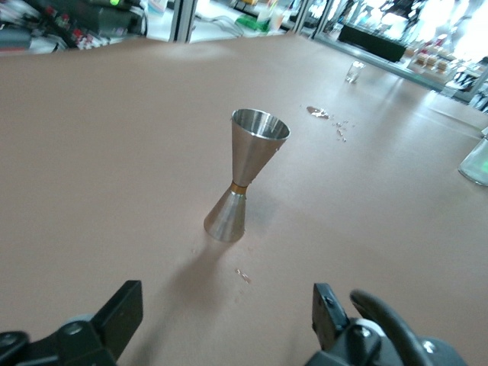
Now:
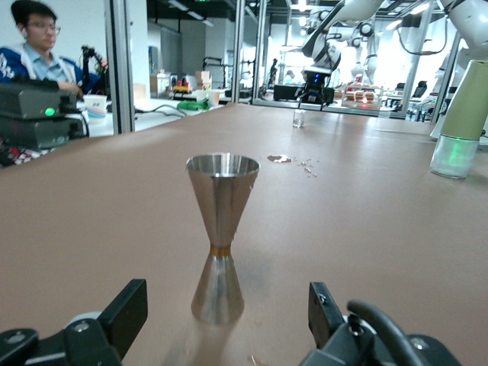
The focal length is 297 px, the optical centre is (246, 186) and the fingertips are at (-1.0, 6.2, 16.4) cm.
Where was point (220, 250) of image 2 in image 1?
[239, 187]
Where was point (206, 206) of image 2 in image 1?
[237, 154]
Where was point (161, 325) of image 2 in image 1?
[179, 228]
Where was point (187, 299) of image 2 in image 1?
[203, 214]
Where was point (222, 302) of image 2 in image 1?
[228, 226]
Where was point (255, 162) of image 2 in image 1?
[288, 129]
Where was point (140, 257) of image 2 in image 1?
[172, 170]
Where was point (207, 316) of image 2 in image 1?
[214, 232]
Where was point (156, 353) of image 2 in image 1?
[172, 245]
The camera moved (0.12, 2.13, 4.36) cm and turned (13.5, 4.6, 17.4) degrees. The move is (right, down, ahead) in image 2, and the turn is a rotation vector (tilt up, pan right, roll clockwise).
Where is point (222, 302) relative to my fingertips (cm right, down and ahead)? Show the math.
Same point in image 1: (228, 226)
Lens distortion: small
Corrected for the turn = (228, 226) rotated by (-13.5, -4.6, -17.4) degrees = (227, 308)
Parallax in y = 308 - 302 = 6 px, too small to triangulate
Depth ~ 21.9 cm
Right of the camera = (x - centre x) * depth / focal length = (222 - 246) * 21.9 / 297 = -1.8 cm
Down from the camera = (y - centre y) * depth / focal length = (302 - 186) * 21.9 / 297 = 8.6 cm
Offset = (right, down, depth) - fingertips = (-1.8, 8.6, 21.9) - (-1.0, 6.2, 16.4) = (-0.8, 2.4, 5.5) cm
If I closed now, would that point be between the fingertips? no
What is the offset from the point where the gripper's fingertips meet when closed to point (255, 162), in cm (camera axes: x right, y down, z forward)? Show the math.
Same point in image 1: (288, 129)
Lens distortion: small
Corrected for the turn = (288, 129) rotated by (-13.5, -4.6, -17.4) degrees = (256, 193)
Parallax in y = 193 - 162 = 31 px
Pixels from centre = 193 - 186 = 7 px
Depth = (focal length * move down - pixels from centre * move ahead) / parallax = (297 * 2.13 - 7 * 4.36) / 31 = (632.61 - 30.52) / 31 = 602.09 / 31 = 19.4 cm
Right of the camera = (x - centre x) * depth / focal length = (255 - 246) * 19.4 / 297 = 0.6 cm
Down from the camera = (y - centre y) * depth / focal length = (162 - 186) * 19.4 / 297 = -1.6 cm
Offset = (right, down, depth) - fingertips = (0.6, -1.6, 19.4) - (-1.0, 6.2, 16.4) = (1.6, -7.8, 3.0) cm
If I closed now, would that point be between the fingertips? no
